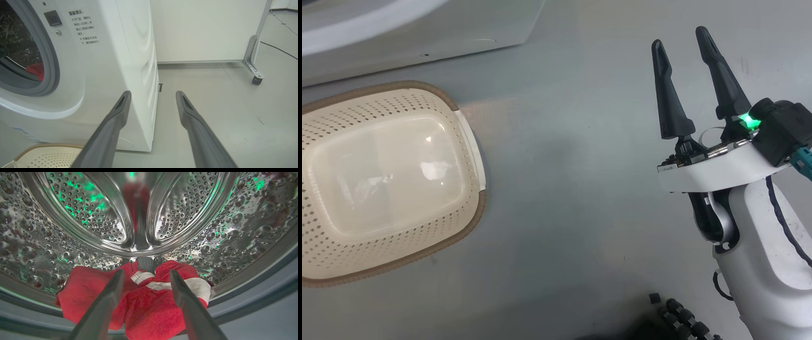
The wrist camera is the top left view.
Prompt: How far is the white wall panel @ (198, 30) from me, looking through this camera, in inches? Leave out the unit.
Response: 25.3

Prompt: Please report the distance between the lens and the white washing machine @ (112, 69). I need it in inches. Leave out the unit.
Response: 7.5

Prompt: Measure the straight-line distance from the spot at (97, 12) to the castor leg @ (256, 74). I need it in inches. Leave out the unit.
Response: 31.7

